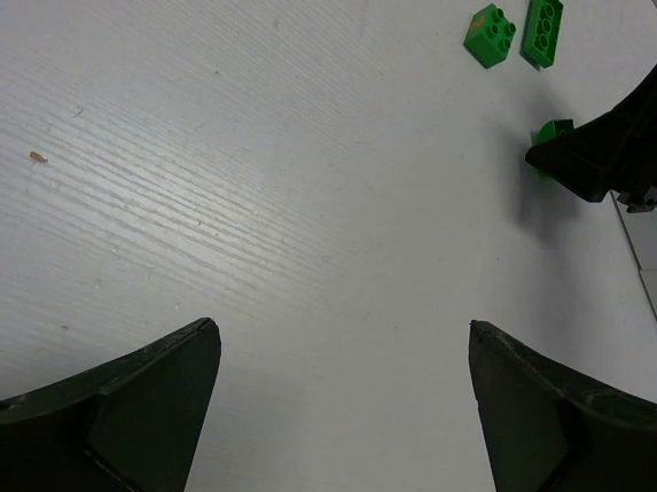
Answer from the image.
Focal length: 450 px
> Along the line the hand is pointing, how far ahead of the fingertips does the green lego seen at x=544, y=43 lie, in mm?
338mm
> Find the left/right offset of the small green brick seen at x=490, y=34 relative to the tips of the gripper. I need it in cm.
right 10.4cm
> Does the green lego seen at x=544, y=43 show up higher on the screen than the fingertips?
yes
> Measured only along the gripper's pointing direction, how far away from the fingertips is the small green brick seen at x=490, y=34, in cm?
28.1cm
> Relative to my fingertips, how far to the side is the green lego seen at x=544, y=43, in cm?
right 17.0cm
